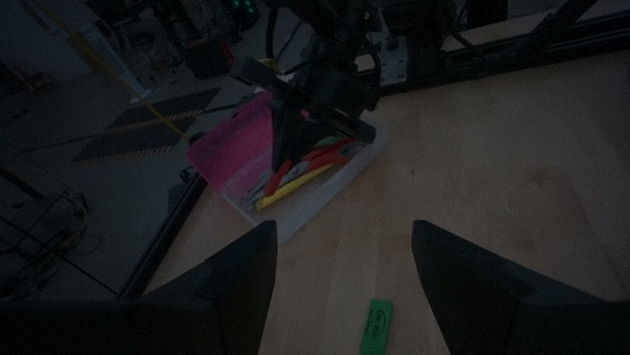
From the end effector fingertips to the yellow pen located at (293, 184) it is 0.330m.
